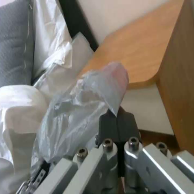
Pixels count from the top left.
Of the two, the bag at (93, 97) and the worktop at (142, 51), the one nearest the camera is the bag.
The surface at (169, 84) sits 12 inches from the camera.
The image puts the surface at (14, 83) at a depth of 24 inches.
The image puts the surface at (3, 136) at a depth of 13 inches.
